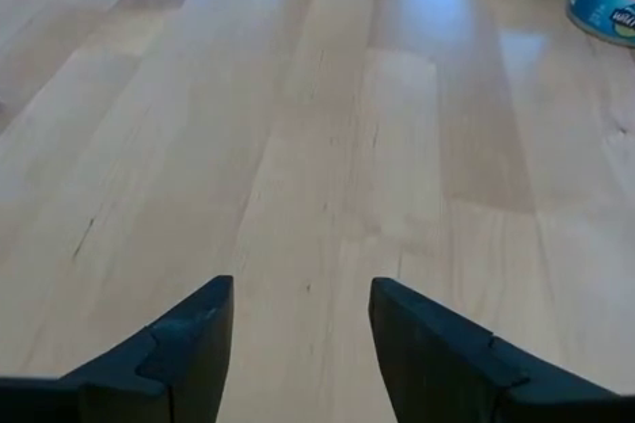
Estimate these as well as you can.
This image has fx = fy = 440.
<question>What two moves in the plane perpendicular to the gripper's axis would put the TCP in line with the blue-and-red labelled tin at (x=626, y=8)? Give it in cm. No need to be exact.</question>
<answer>Right: 24cm, up: 9cm.</answer>
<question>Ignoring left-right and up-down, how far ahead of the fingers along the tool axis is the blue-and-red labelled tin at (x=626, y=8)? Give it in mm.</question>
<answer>~234mm.</answer>
